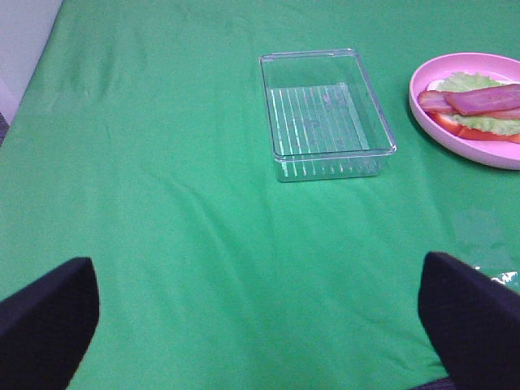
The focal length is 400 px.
Q1. gap between jaw tips and the round pink plate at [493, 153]?
Options: 295.9 cm | 154.6 cm | 80.8 cm | 42.3 cm
A1. 42.3 cm

